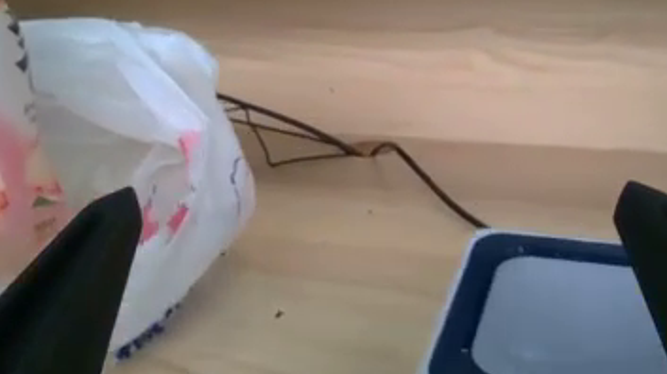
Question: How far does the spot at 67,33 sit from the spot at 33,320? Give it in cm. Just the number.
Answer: 40.1

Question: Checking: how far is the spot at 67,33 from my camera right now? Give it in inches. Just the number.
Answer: 17.3

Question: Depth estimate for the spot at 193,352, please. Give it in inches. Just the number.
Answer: 12.4

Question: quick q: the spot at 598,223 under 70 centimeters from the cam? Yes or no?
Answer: yes

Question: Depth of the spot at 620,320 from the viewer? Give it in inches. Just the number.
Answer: 8.1

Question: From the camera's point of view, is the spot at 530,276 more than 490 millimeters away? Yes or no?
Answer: no

